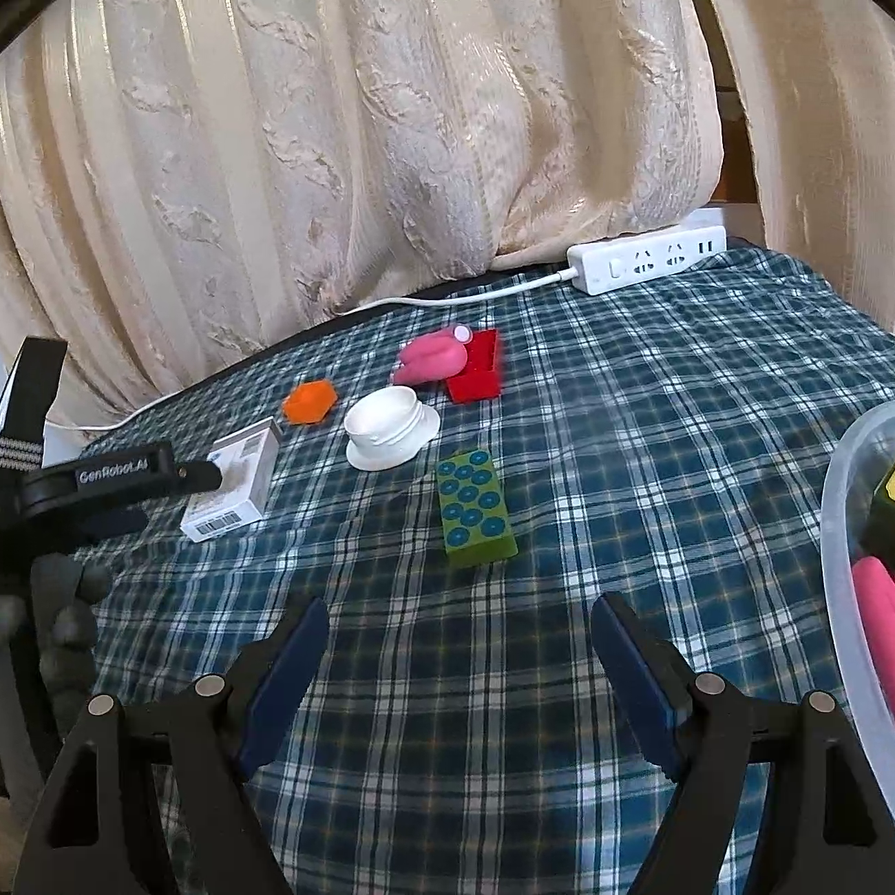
> I'm wondering whether the green dotted block seen at (476, 508) is less wide than 6 cm.
yep
> How far from the camera would you say the green dotted block seen at (476, 508) is? Give it in cm.
Estimated at 18.8 cm.
> Quick one: depth of the white power strip seen at (646, 260)? Give it in cm.
Roughly 33.4 cm.
